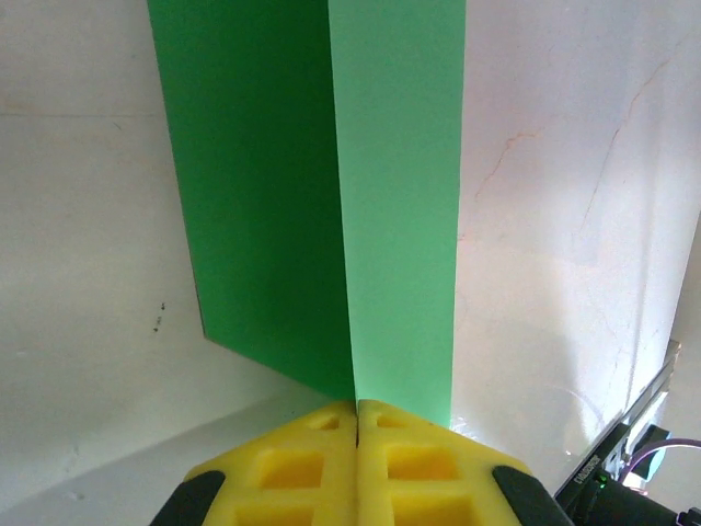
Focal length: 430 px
what depth is pixel x=144, y=427 at
9.9 centimeters.
what depth is pixel x=58, y=87 at
7.5 centimeters.
what depth is pixel x=217, y=392 at
11.1 centimeters.
what depth is pixel x=569, y=471 at
34.9 centimeters.
what depth is pixel x=516, y=192 at
18.8 centimeters.
what depth is pixel x=89, y=88 at
7.8 centimeters.
What's the camera's distance to pixel x=644, y=359?
44.4 centimeters.
Tell me the distance between pixel x=144, y=427 and pixel x=89, y=88.
7.3 centimeters.
